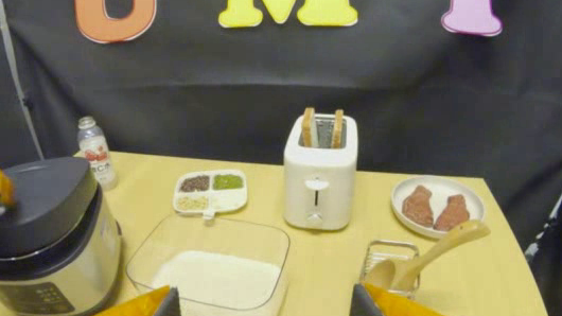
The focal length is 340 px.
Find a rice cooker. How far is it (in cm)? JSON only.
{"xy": [42, 239], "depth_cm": 31.9}
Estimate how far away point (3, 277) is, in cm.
29.4
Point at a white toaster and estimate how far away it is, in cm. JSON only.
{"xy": [320, 186], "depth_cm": 55.1}
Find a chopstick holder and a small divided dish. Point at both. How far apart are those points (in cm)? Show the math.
Chopstick holder: at (390, 265), depth ≈ 40.4 cm
Small divided dish: at (210, 191), depth ≈ 73.0 cm
Difference in the image plane ≈ 28.9 cm
Depth difference = 73.0 - 40.4 = 32.6 cm
Straight-line distance = sqrt(difference in the image plane^2 + depth difference^2) = sqrt(28.9^2 + 32.6^2) = 43.6 cm
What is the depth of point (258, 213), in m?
0.669
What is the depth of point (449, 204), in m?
0.610
